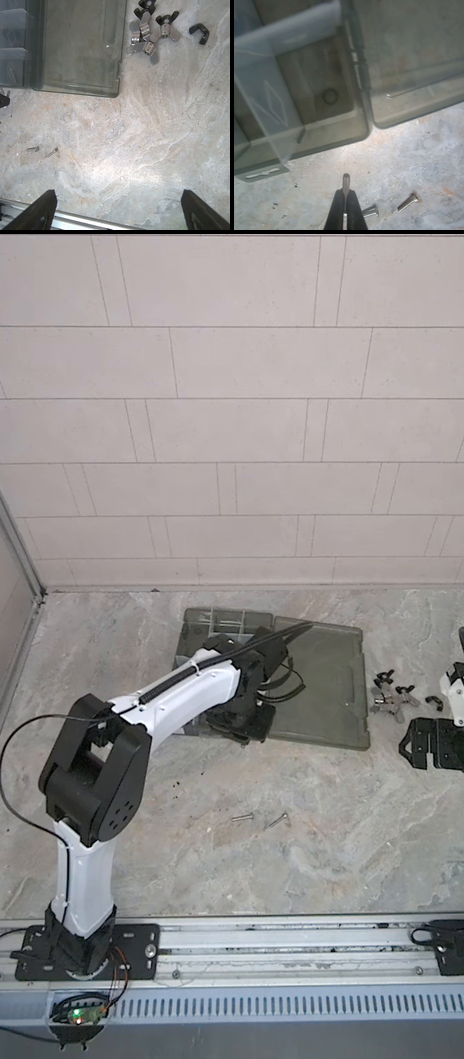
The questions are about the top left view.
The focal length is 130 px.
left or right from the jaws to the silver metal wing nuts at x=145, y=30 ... Right.
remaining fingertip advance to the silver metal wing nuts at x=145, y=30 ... 0.23 meters.
